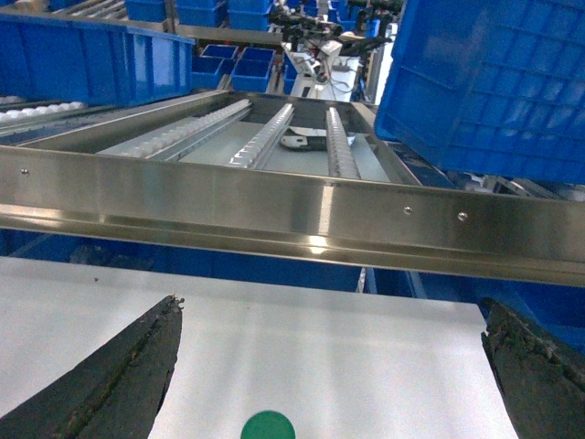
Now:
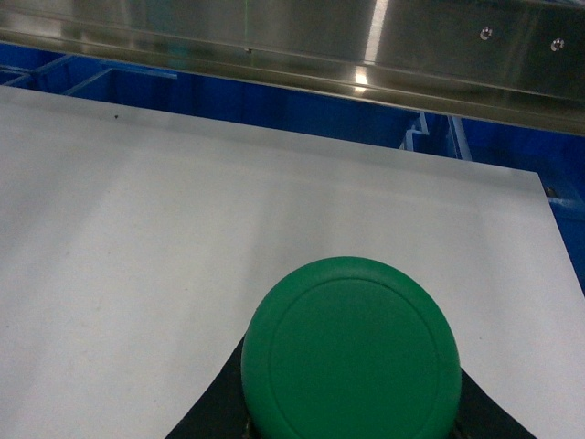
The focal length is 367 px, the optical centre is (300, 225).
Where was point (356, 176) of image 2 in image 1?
[319, 323]
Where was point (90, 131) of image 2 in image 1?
[70, 296]
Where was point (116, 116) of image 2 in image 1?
[96, 279]
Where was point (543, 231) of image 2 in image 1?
hidden
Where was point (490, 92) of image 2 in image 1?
[421, 250]
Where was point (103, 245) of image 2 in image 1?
hidden
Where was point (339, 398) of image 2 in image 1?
out of view
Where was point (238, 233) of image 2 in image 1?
[212, 394]
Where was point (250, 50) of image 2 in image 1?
[220, 226]
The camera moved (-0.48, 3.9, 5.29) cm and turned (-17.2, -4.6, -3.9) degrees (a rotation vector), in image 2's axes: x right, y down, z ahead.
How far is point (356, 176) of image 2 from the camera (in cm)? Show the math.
Match in image 1: (319, 323)
Lens distortion: small
Without the rotation = (319, 323) rotated by (17.2, 4.6, 3.9) degrees = (345, 213)
Parallax in y = 213 − 176 = 37 px
Pixels from centre = 213 − 225 = -12 px
Depth = (focal length × move down − pixels from centre × move ahead) ÷ parallax = (367 × 3.9 − (-12) × 5.29) ÷ 37 = (1431.3 − (-63.48)) ÷ 37 = 1494.78 ÷ 37 = 40.4 cm
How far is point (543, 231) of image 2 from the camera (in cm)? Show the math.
Match in image 1: hidden, so can't triangulate
Estimated depth ≈ 37.3 cm
